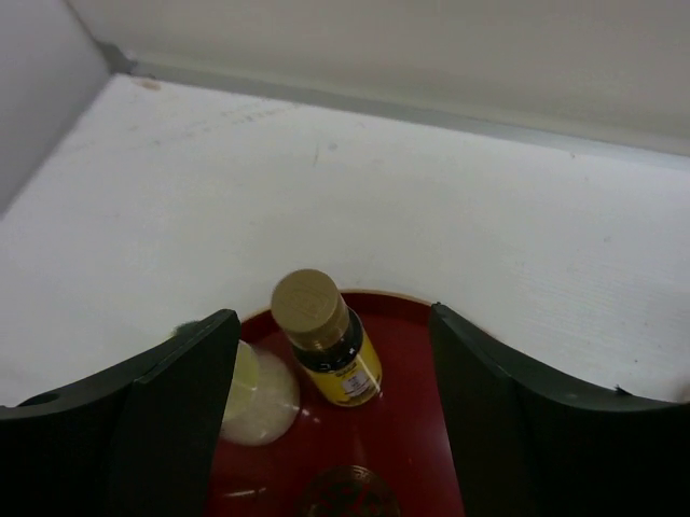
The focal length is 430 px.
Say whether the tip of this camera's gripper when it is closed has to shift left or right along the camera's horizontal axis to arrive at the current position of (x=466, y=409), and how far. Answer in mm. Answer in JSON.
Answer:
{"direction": "right", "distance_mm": 35}

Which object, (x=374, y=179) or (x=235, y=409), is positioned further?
(x=374, y=179)

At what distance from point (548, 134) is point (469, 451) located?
356 millimetres

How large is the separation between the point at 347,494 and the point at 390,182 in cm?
24.9

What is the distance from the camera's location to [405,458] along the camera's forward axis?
0.903 ft

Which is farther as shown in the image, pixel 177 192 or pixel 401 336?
pixel 177 192

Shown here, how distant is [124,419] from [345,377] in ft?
0.494

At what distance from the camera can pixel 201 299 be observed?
1.153ft

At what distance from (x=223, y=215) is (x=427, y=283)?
19.4cm

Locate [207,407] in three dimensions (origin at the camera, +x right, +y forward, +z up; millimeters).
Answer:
(-39, 117, -40)

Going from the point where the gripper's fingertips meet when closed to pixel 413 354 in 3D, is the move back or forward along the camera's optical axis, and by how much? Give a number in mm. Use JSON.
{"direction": "forward", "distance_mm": 156}

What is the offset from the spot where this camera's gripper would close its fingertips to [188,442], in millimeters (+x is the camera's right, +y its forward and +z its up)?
(-34, -45, -25)

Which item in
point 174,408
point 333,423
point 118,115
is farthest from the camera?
point 118,115

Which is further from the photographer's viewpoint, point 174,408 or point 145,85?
point 145,85

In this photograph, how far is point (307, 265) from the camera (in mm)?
353

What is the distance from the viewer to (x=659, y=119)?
0.346m

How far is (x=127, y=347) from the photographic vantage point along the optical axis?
1.119 feet

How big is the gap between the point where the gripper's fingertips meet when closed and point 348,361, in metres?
0.062

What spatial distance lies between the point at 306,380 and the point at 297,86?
1.033ft

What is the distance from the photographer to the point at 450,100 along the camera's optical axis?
410mm

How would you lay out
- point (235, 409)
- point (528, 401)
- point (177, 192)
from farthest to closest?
point (177, 192)
point (235, 409)
point (528, 401)

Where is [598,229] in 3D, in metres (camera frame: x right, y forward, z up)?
(0.199, 0.333, 0.026)

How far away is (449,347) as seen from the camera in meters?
0.123

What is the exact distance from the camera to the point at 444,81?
40.0cm

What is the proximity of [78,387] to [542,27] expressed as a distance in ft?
1.217

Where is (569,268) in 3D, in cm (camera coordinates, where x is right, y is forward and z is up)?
(17.0, 32.1, -0.5)

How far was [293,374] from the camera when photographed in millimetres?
302
